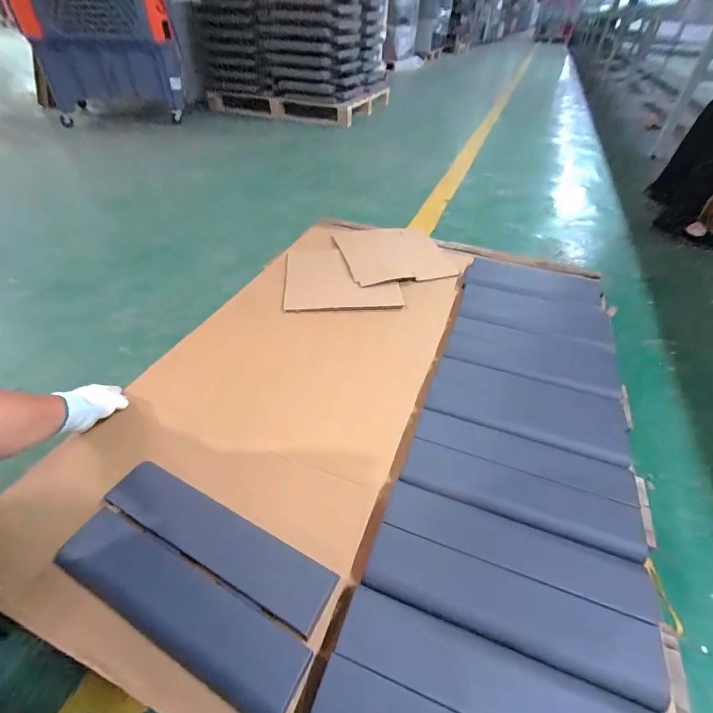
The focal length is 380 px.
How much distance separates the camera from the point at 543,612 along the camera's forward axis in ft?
1.423

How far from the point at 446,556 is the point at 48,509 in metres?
0.544

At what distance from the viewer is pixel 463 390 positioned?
69.2cm

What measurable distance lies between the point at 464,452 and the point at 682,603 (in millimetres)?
394

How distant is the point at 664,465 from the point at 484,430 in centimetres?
41.0

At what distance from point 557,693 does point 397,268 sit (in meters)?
0.852

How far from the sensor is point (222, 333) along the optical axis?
82.8 cm

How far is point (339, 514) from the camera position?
1.843 ft

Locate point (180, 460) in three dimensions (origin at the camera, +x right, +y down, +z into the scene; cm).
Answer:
(-27.7, 16.4, 59.6)

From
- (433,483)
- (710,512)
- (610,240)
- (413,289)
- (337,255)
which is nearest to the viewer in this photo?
(433,483)

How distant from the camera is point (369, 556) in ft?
1.560

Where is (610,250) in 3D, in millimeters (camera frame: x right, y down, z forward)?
(1005, -418, 1495)

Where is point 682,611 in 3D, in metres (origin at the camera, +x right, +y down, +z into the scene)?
(0.486, 0.380, 0.564)

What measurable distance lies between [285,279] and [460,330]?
0.480 m

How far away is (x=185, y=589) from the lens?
1.452ft

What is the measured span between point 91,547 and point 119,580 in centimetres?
6.2

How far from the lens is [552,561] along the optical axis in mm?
471

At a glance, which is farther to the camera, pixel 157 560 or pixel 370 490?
pixel 370 490

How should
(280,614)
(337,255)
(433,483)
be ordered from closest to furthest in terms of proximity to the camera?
1. (280,614)
2. (433,483)
3. (337,255)

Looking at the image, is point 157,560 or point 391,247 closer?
point 157,560

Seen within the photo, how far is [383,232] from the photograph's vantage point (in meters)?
1.213

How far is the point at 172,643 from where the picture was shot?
415 mm

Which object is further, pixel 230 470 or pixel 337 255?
pixel 337 255
